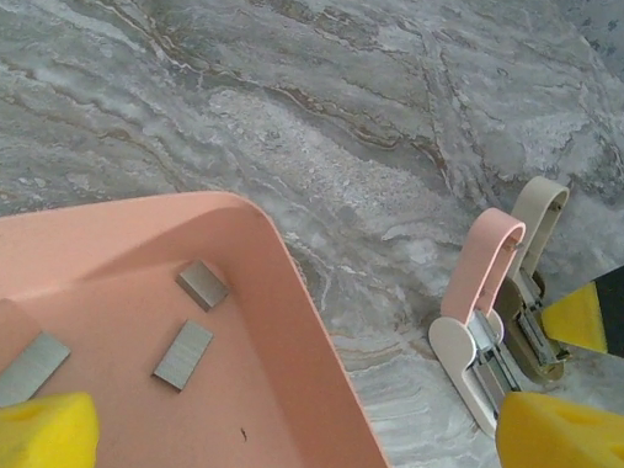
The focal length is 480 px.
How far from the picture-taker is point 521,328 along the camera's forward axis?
0.27m

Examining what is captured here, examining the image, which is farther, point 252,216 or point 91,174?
point 91,174

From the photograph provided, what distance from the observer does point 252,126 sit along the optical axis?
274 mm

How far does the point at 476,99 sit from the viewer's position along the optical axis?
406 mm

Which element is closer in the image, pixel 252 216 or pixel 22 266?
pixel 22 266

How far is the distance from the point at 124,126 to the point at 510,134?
305mm

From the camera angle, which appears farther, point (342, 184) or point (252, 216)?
point (342, 184)

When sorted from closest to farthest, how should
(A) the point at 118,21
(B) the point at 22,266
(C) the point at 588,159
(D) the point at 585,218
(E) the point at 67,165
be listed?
(B) the point at 22,266
(E) the point at 67,165
(A) the point at 118,21
(D) the point at 585,218
(C) the point at 588,159

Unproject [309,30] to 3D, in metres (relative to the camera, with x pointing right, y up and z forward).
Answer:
(-0.002, 0.148, 0.351)

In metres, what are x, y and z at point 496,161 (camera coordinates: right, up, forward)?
(0.139, 0.054, 0.370)

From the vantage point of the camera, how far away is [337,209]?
27.0cm

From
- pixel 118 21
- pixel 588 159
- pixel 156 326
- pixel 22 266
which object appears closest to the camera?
pixel 22 266

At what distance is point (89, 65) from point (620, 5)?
668 millimetres

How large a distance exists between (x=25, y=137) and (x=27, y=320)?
87mm

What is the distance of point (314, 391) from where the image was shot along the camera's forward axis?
17.9 centimetres

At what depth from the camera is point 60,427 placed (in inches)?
3.07

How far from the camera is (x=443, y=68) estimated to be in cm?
41.0

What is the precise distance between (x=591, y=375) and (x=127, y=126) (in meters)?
0.30

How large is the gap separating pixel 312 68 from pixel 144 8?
112 mm

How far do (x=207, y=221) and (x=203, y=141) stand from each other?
76mm

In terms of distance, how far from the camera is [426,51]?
412 mm

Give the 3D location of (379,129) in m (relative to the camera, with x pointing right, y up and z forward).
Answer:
(0.045, 0.069, 0.326)

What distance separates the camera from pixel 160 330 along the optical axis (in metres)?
0.19
